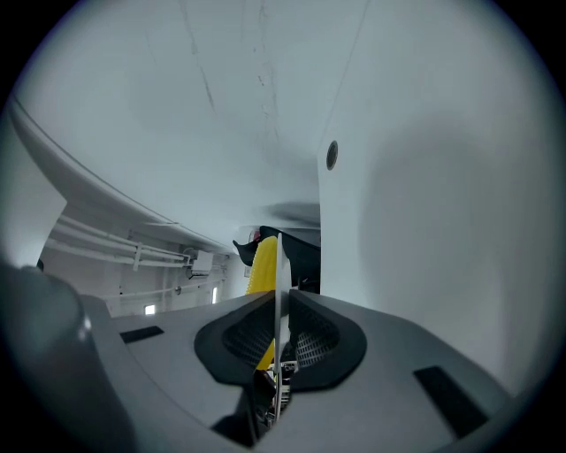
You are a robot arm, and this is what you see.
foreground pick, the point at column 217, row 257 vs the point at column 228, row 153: point at column 228, row 153
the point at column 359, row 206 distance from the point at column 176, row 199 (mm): 1118
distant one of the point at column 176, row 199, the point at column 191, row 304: point at column 191, row 304
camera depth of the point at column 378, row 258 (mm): 136
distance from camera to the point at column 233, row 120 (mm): 315
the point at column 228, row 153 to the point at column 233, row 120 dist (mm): 145
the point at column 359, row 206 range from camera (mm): 183
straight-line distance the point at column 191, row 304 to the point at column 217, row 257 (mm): 1898
